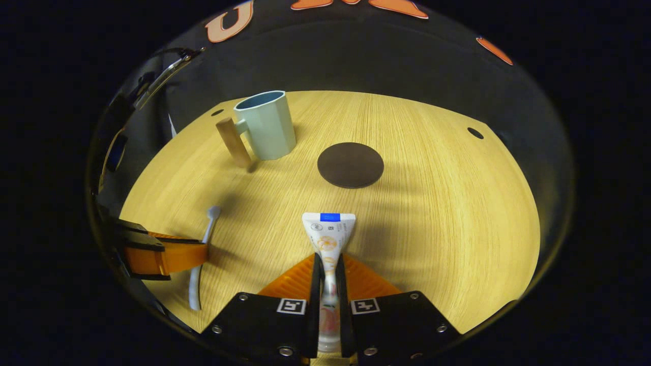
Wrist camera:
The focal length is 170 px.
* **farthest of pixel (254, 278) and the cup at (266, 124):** The cup at (266, 124).
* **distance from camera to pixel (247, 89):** 43.8 cm.
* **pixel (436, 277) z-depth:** 11.1 cm.
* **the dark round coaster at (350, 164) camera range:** 20.5 cm.
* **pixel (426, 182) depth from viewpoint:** 18.2 cm.
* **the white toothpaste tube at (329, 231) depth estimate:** 13.9 cm.
